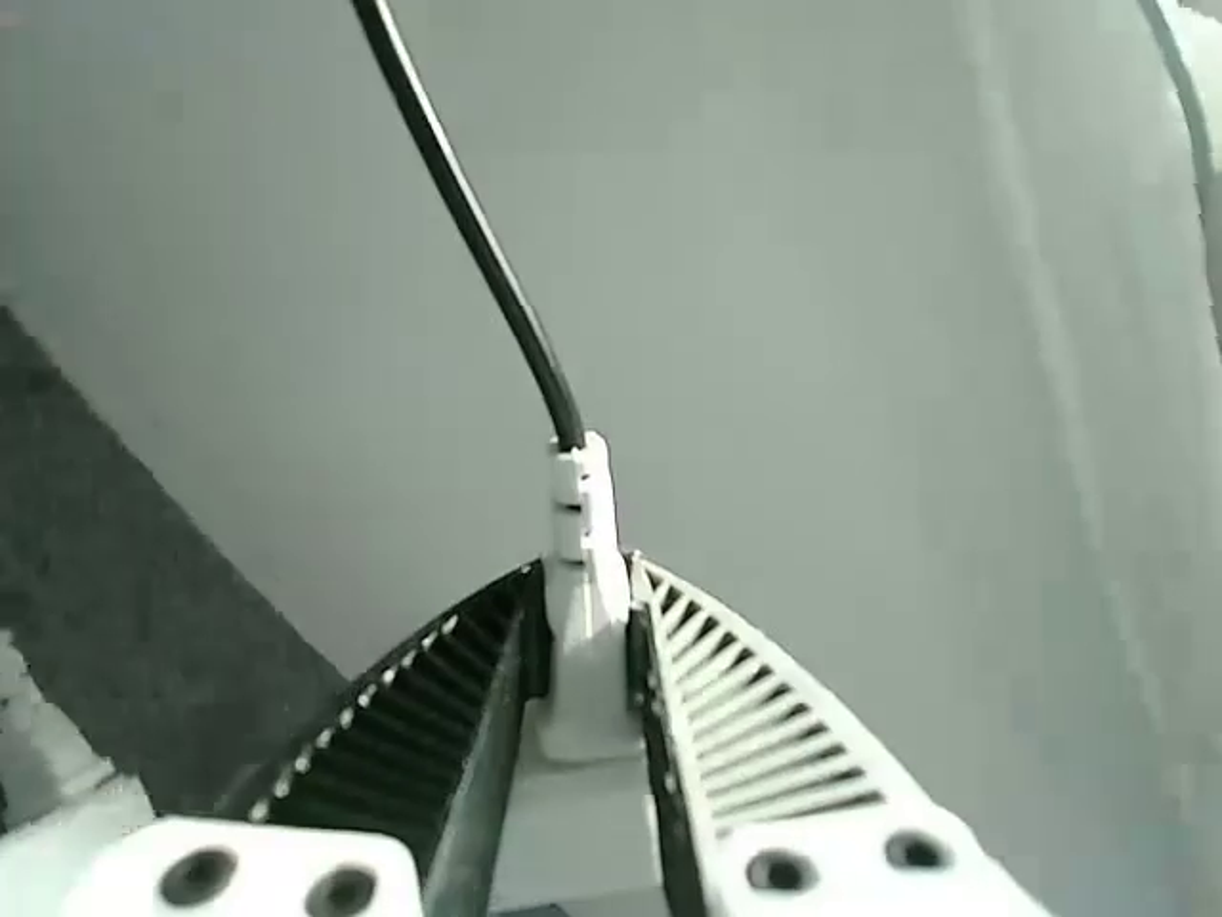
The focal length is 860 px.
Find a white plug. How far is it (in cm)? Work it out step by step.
Position in the image: (587, 725)
Edges: (568, 453), (591, 760)
Size in pixels = sqrt((591 - 568)^2 + (760 - 453)^2) = 308 px
Actual size: about 4.5 cm
Depth = focal length * actual size / size in pixels = 860 * 4.5 / 308 = 12.6 cm
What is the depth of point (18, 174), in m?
0.309
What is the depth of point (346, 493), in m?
0.351
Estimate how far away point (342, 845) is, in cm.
7.2
